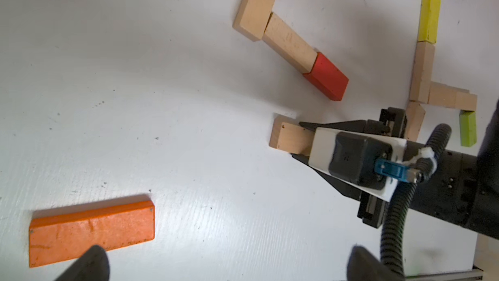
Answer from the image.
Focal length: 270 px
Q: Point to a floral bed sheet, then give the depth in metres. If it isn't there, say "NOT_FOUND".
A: NOT_FOUND
